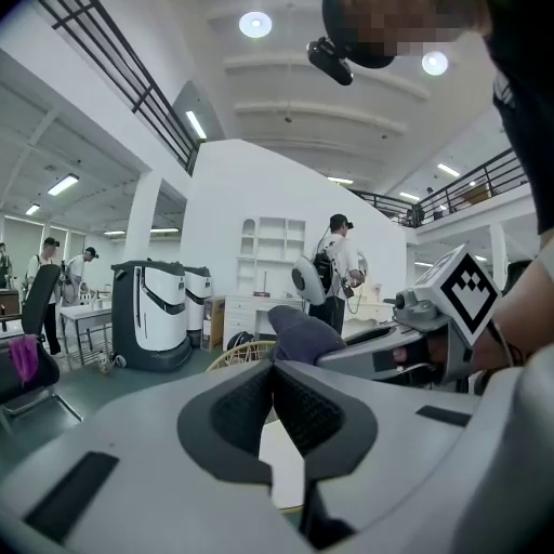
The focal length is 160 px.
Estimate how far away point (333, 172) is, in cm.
588.3
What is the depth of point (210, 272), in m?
2.474
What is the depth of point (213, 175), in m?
2.577
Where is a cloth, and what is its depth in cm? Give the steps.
Position in the image: (303, 333)
Endpoints: (274, 331), (344, 342)
Size in the image = sqrt((344 - 274)**2 + (342 - 331)**2) = 71 px
Physical size ~ 8.0 cm
Depth = focal length * physical size / size in the image = 160 * 8.0 / 71 = 18.0 cm
